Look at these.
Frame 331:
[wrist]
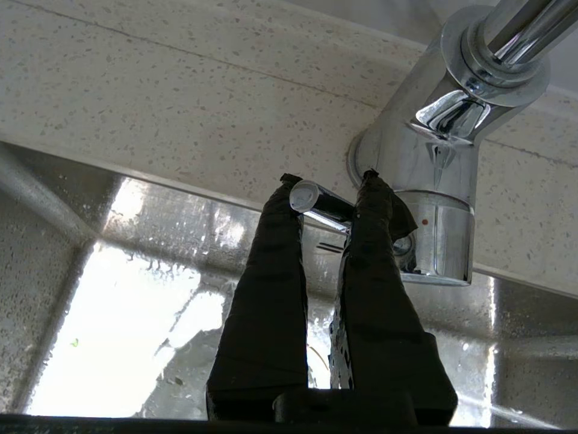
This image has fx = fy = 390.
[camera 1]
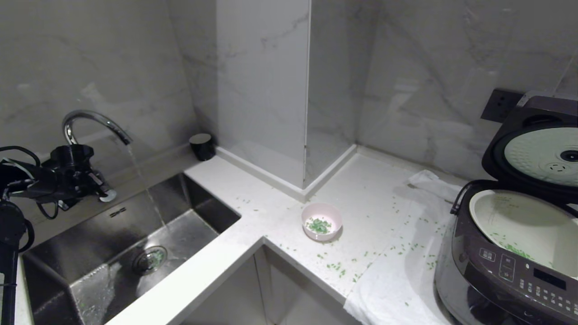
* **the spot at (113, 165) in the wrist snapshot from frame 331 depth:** 237 mm
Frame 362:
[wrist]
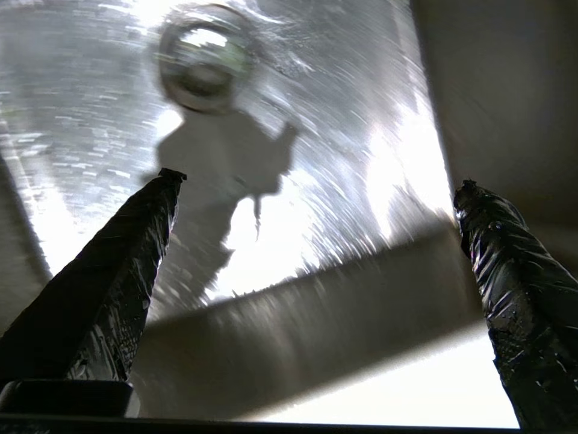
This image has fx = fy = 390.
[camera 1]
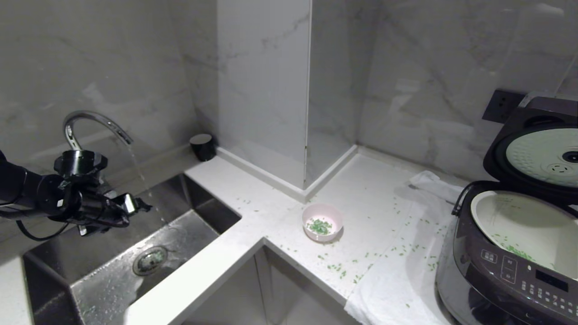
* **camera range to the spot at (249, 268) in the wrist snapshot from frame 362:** 481 mm
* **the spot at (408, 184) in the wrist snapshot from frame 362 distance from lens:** 491 mm
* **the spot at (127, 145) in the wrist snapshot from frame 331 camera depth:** 241 mm
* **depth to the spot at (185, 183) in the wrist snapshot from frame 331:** 240 mm
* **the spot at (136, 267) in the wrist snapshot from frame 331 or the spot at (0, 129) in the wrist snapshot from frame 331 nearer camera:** the spot at (0, 129) in the wrist snapshot from frame 331
